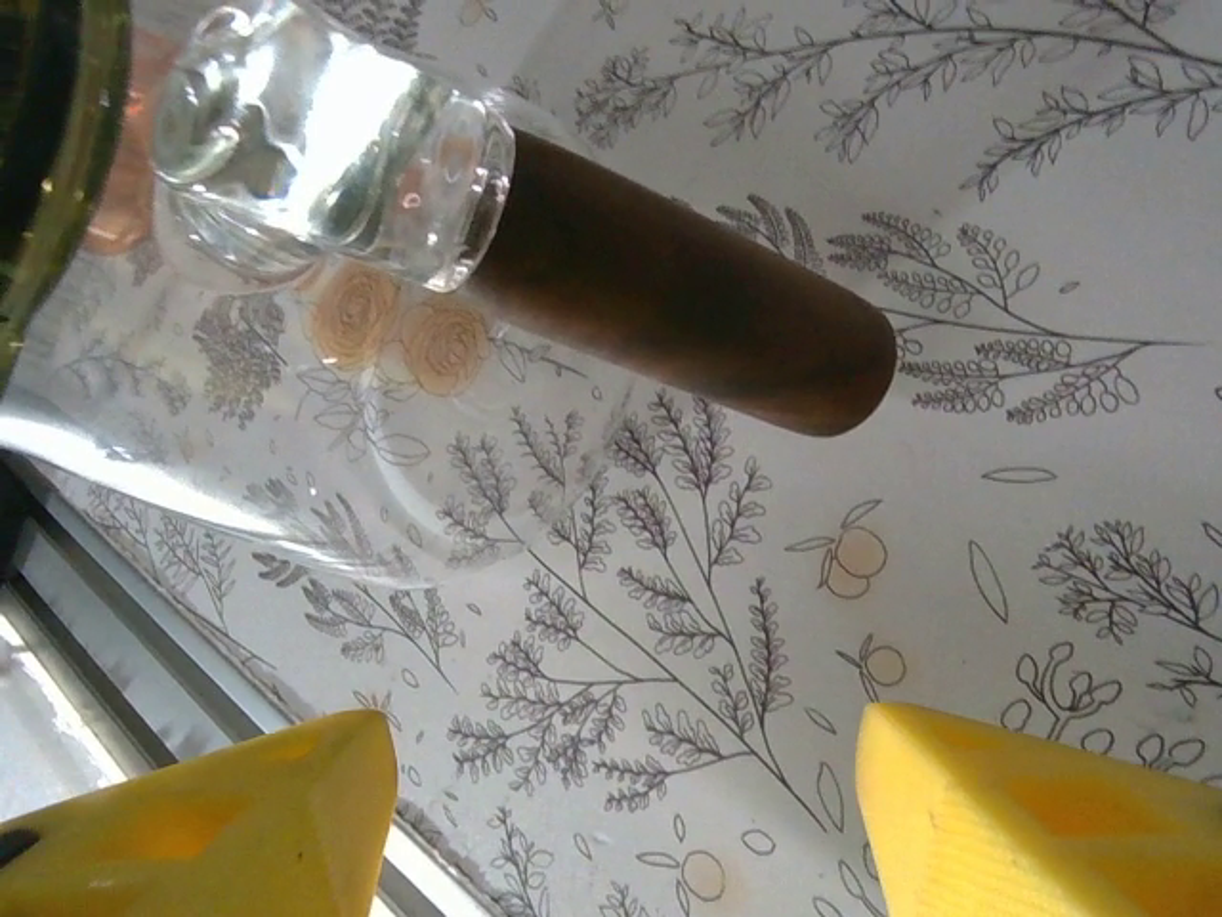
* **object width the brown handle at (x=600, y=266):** 20 mm
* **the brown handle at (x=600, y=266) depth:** 80 mm
